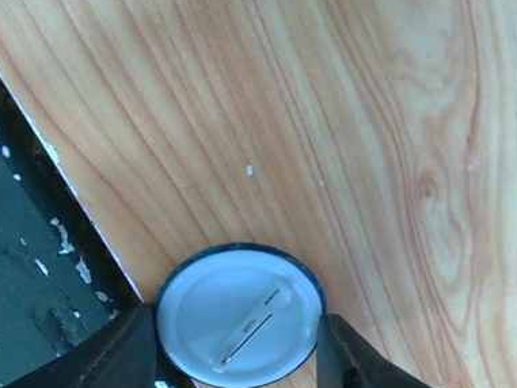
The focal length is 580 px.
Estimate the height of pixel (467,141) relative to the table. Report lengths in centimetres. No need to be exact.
0 cm
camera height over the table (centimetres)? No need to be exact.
12 cm
